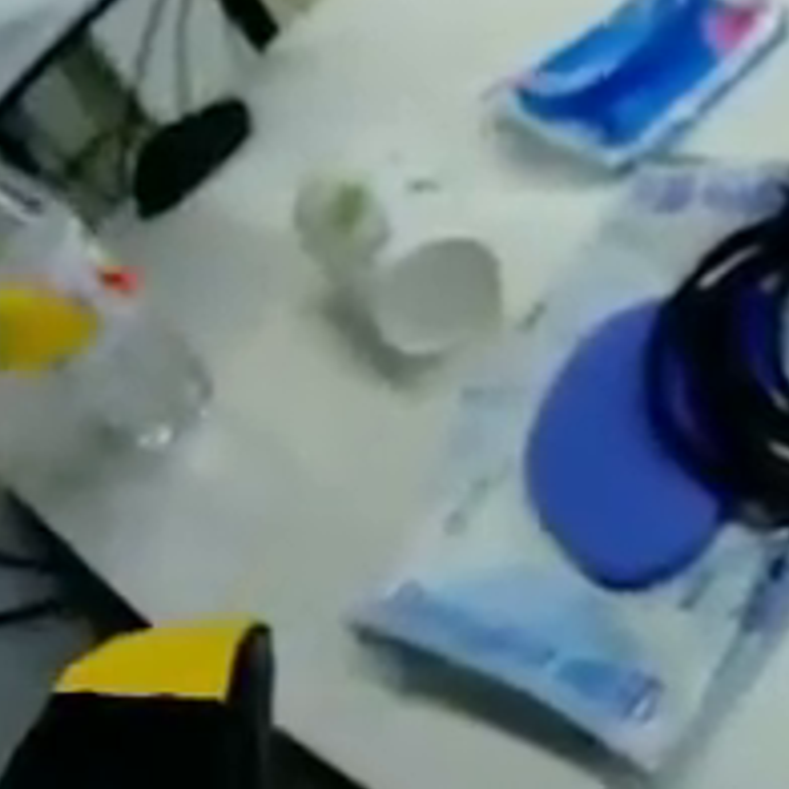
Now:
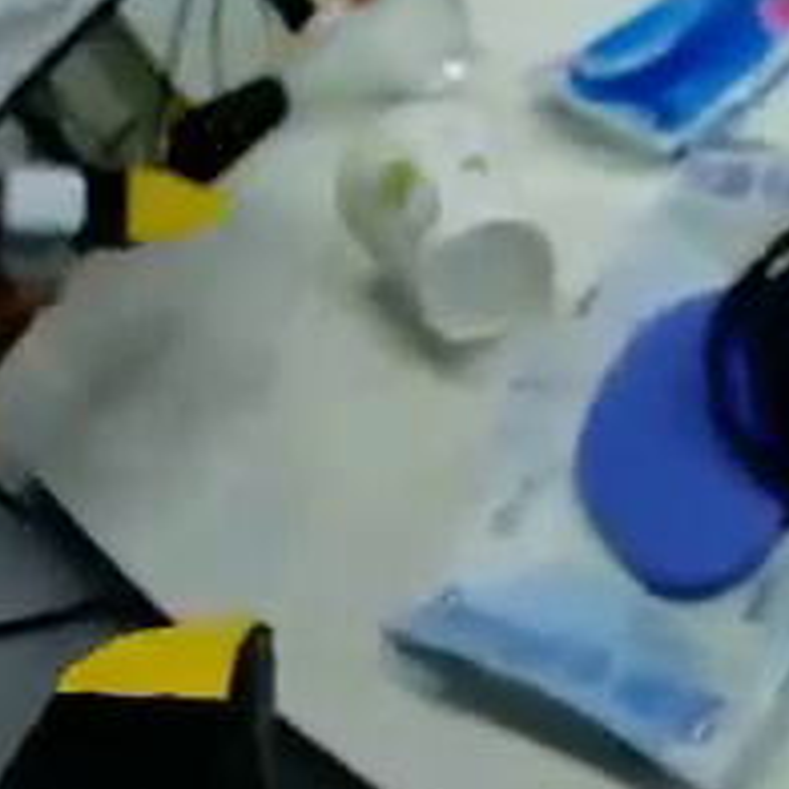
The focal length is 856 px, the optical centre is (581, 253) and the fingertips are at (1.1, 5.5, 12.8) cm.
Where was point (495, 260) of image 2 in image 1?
[445, 278]
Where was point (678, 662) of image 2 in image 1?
[620, 648]
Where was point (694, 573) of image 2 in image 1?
[634, 565]
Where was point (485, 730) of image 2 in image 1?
[440, 714]
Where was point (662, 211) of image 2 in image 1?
[605, 226]
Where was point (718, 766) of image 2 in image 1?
[658, 745]
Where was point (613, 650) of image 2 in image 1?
[560, 638]
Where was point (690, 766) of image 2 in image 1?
[631, 746]
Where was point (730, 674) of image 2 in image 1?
[668, 658]
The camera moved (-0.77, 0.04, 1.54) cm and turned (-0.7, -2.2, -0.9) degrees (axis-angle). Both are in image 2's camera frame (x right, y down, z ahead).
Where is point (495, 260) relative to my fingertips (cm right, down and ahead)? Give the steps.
Same point in image 1: (445, 278)
Lens distortion: small
Corrected for the turn = (445, 278) rotated by (0.7, 2.2, 0.9) degrees = (478, 266)
Parallax in x = 478 − 495 = -17 px
Pixels from centre = 478 − 581 = -103 px
Depth = (focal length × move right − pixels from centre × move ahead) / parallax = (856 × (-0.77) − (-103) × 1.54) / (-17) = (-659.12 − (-158.62)) / (-17) = -500.5 / (-17) = 29.4 cm
Right of the camera = (x − centre x) × depth / focal length = (495 − 581) × 29.4 / 856 = -3.0 cm
Down from the camera = (y − centre y) × depth / focal length = (260 − 253) × 29.4 / 856 = 0.2 cm
Offset = (right, down, depth) − fingertips = (-3.0, 0.2, 29.4) − (1.1, 5.5, 12.8) = (-4.1, -5.3, 16.6) cm
Would closing now pinch that exact spot? no
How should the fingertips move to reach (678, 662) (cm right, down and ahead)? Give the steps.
Same point in image 1: (620, 648)
Lens distortion: too large to triangulate
Depth by eye ≈ 19.7 cm
Right of the camera ≈ 2.4 cm
Down from the camera ≈ 10.3 cm
Offset = (right, down, depth) − fingertips = (2.4, 10.3, 19.7) − (1.1, 5.5, 12.8) = (1.3, 4.8, 6.9) cm
Would closing now pinch that exact spot? no
